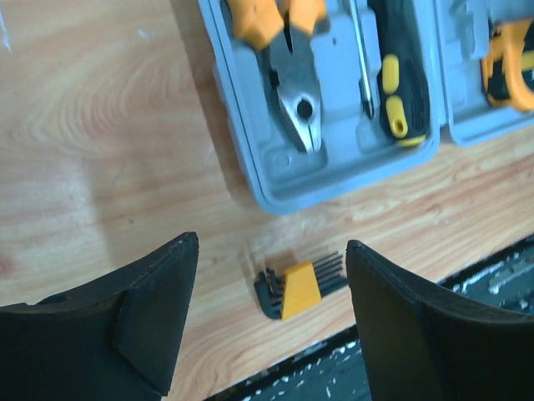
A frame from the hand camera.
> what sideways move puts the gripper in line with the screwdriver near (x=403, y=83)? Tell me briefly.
For the screwdriver near (x=403, y=83): 69 mm to the right.
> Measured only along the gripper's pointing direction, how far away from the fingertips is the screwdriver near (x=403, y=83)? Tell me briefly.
About 80 mm.
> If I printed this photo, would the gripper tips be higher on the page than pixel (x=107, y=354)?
Yes.
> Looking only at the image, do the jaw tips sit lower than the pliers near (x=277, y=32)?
Yes.
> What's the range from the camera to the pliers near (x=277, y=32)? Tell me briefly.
Roughly 149 mm.
